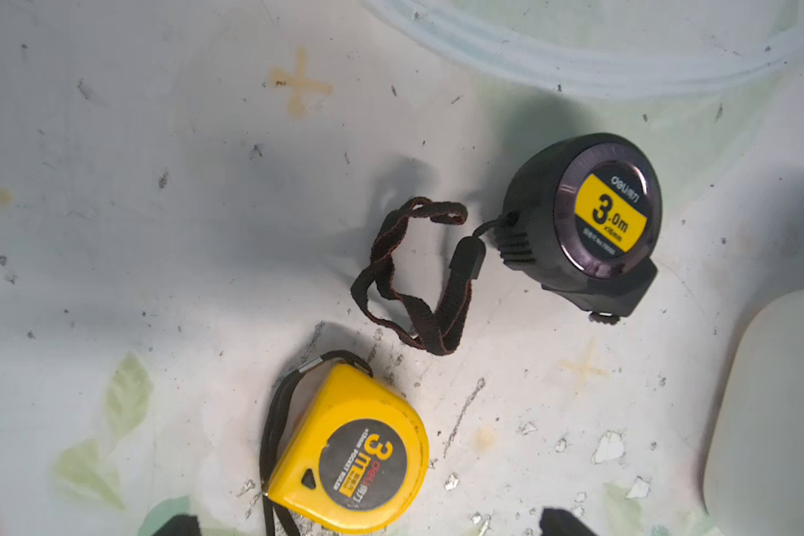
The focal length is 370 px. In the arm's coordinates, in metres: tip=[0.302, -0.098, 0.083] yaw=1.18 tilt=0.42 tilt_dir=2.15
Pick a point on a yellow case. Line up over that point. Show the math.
Yellow case: at (360, 430)
Going straight down, the gripper lands at: (338, 434)
Gap right in the image ≈ 0.009 m
Gap up in the image ≈ 0.000 m
Image right, in the arm's axes = (cos(yaw), sin(yaw)) = (cos(1.18), sin(1.18)) = (0.381, 0.925)
Image up, in the arm's axes = (-sin(yaw), cos(yaw)) = (-0.925, 0.381)
Move = gap right × image right + gap up × image up = 0.009 × (0.381, 0.925) + 0.000 × (-0.925, 0.381) = (0.003, 0.008) m
Goal = tip + move = (0.302, -0.098) + (0.003, 0.008) = (0.305, -0.090) m
Length of the move = √(0.003² + 0.008²) = 0.009 m
Lined up before the move (within 0.02 m)? 0.009 < 0.02, so yes
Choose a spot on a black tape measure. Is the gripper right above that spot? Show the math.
Black tape measure: at (576, 225)
Going straight down, the gripper lands at: (338, 434)
Gap right in the image ≈ 0.090 m
Gap up in the image ≈ 0.071 m
Image right, in the arm's axes = (cos(yaw), sin(yaw)) = (cos(1.18), sin(1.18)) = (0.381, 0.925)
Image up, in the arm's axes = (-sin(yaw), cos(yaw)) = (-0.925, 0.381)
Move = gap right × image right + gap up × image up = 0.090 × (0.381, 0.925) + 0.071 × (-0.925, 0.381) = (-0.031, 0.110) m
Goal = tip + move = (0.302, -0.098) + (-0.031, 0.110) = (0.271, 0.012) m
Length of the move = √((-0.031)² + 0.110²) = 0.114 m
Lined up (within 0.02 m)? 0.114 ≥ 0.02, so no
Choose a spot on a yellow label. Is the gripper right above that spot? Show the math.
Yellow label: at (606, 212)
Going straight down, the gripper lands at: (338, 434)
Gap right in the image ≈ 0.102 m
Gap up in the image ≈ 0.077 m
Image right, in the arm's axes = (cos(yaw), sin(yaw)) = (cos(1.18), sin(1.18)) = (0.381, 0.925)
Image up, in the arm's axes = (-sin(yaw), cos(yaw)) = (-0.925, 0.381)
Move = gap right × image right + gap up × image up = 0.102 × (0.381, 0.925) + 0.077 × (-0.925, 0.381) = (-0.032, 0.124) m
Goal = tip + move = (0.302, -0.098) + (-0.032, 0.124) = (0.270, 0.026) m
Length of the move = √((-0.032)² + 0.124²) = 0.128 m
Lined up (within 0.02 m)? 0.128 ≥ 0.02, so no
